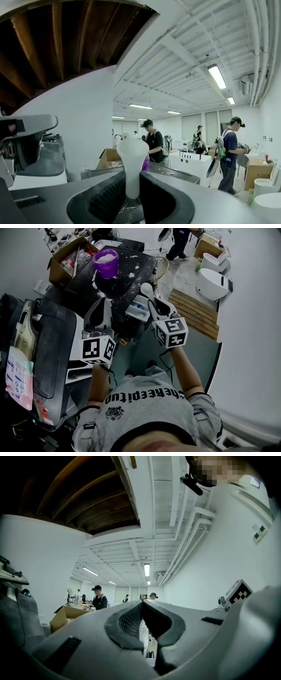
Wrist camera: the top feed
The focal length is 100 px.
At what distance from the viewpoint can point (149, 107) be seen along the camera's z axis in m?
4.343

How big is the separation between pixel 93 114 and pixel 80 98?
1.131 ft

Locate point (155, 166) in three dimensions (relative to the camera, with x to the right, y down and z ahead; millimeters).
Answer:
(131, 460, 737)

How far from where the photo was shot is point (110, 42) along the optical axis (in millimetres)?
1212

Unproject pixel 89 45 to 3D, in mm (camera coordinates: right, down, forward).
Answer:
(-649, -893, 1054)

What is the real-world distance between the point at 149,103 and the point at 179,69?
2.440 meters

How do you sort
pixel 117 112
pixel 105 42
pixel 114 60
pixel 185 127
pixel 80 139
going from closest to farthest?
pixel 105 42 → pixel 80 139 → pixel 114 60 → pixel 117 112 → pixel 185 127

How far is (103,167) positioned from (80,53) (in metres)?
1.415

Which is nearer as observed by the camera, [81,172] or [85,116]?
[81,172]

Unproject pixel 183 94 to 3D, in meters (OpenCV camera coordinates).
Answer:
(1.659, -0.696, 3.582)

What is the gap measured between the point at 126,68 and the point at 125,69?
0.141ft

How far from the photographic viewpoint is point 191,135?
479.7cm

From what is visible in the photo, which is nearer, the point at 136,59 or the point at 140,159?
the point at 140,159

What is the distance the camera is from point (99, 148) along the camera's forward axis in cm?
153.8

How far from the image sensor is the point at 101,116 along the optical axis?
5.442ft

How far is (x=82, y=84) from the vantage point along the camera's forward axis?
1466mm

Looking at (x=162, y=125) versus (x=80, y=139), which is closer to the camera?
(x=80, y=139)

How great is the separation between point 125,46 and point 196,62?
4.615 feet

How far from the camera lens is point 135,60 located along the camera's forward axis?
160.9cm

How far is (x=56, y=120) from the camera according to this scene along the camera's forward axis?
150mm

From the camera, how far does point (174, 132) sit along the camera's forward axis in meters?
5.123

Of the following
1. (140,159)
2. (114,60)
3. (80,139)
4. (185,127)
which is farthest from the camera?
(185,127)

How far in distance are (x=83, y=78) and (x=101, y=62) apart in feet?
1.405
